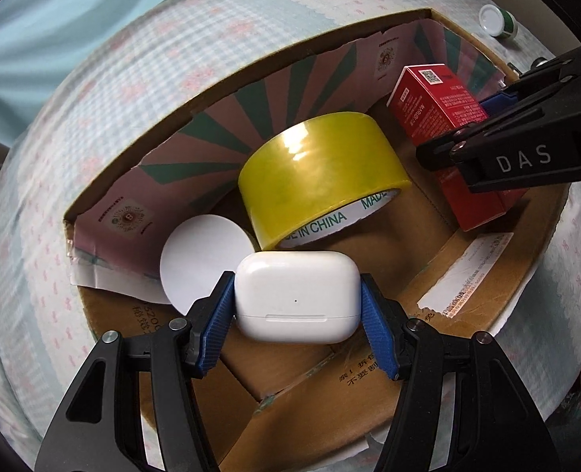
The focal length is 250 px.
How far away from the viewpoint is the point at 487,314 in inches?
2.92

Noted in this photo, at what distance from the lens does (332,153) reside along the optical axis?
0.099m

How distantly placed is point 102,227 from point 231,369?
138 mm

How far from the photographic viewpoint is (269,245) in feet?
0.377

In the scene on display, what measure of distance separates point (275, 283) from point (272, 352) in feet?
0.308

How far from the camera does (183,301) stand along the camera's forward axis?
139 mm

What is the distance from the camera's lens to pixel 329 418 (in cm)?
8.8

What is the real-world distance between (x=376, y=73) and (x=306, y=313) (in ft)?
0.582

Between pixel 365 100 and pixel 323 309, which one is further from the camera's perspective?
pixel 365 100

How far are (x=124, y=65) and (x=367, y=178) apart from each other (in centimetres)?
42.0

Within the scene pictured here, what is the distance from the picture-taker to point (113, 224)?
128 millimetres

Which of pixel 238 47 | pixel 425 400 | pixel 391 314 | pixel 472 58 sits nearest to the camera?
pixel 425 400

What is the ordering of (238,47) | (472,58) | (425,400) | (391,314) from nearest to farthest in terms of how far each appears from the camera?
1. (425,400)
2. (391,314)
3. (472,58)
4. (238,47)

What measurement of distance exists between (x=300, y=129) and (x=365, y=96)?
0.372 feet

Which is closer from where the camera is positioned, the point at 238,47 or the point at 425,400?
the point at 425,400

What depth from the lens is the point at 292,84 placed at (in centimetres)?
12.6

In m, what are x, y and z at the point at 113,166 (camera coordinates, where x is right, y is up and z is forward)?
(-0.096, 0.035, 0.103)

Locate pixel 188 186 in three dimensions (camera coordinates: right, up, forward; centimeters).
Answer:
(-6.7, 3.1, 14.8)

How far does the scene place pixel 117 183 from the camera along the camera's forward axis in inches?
4.33

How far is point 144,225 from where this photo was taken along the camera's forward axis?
149mm

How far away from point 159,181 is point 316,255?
101mm

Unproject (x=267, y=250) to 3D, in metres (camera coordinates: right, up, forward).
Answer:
(-0.011, -0.007, 0.119)

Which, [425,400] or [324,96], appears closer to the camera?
[425,400]
